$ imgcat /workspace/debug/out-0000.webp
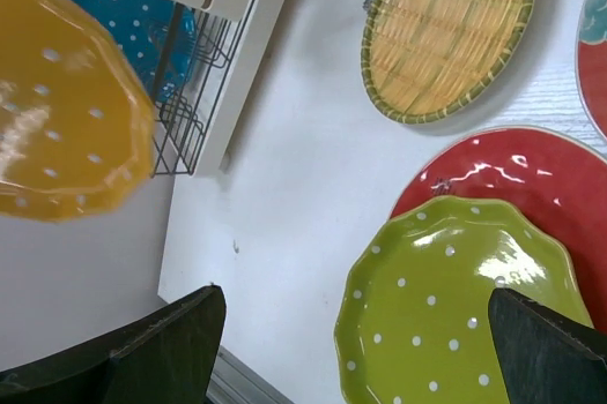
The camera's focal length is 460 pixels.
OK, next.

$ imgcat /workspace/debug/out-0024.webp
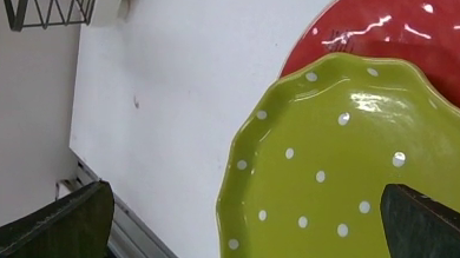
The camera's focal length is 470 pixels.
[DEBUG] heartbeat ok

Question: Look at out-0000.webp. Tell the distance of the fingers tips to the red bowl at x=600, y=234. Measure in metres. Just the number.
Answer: 0.185

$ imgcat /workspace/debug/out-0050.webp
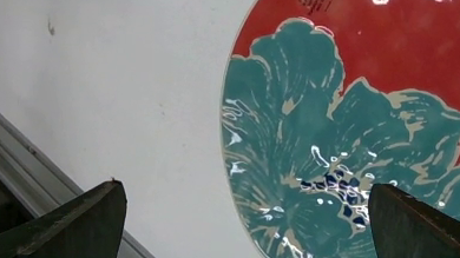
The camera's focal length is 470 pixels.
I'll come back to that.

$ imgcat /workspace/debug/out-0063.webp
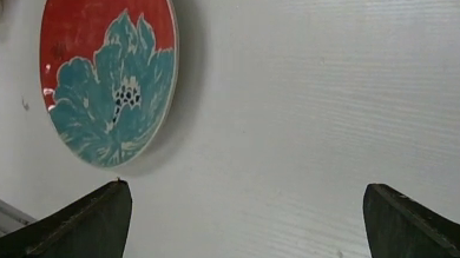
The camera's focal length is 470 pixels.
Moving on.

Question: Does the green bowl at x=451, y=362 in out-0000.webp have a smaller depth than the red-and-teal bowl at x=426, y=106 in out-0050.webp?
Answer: No

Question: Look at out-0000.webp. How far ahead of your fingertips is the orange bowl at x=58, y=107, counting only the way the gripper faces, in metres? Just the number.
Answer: 0.153

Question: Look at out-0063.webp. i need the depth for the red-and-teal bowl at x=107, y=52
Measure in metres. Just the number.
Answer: 0.442

